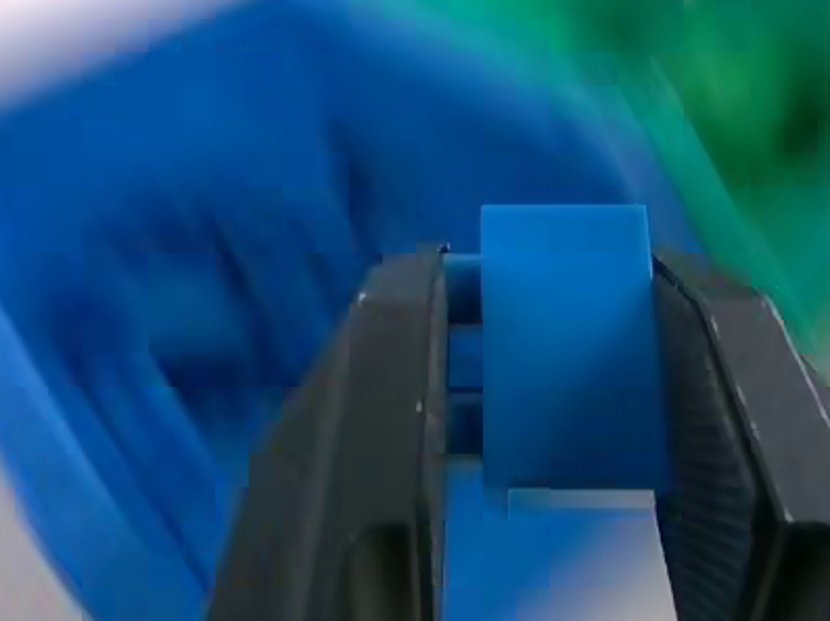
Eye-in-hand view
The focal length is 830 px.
the small blue block seen at (573,402) grasp width: 0.02 m
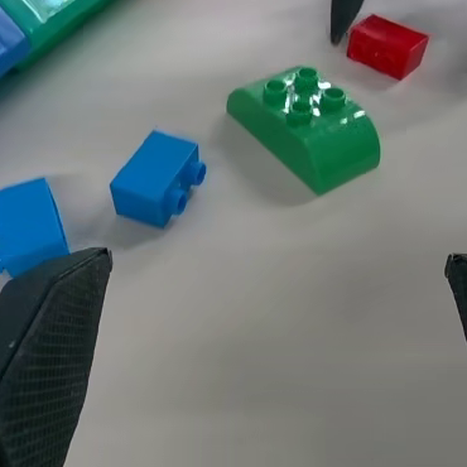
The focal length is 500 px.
the red block seen at (391,48) grasp width: 0.04 m
